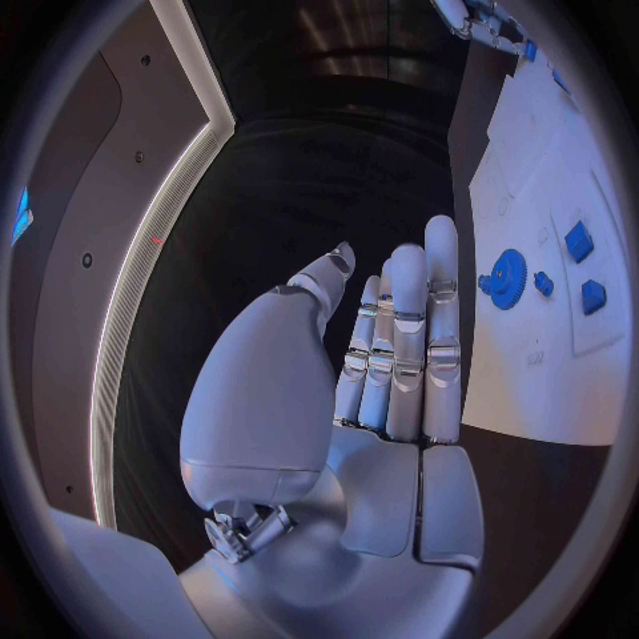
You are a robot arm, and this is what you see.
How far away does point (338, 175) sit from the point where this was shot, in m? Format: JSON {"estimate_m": 0.802}
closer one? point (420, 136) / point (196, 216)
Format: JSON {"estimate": "point (420, 136)"}
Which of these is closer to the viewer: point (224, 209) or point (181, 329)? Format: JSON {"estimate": "point (181, 329)"}
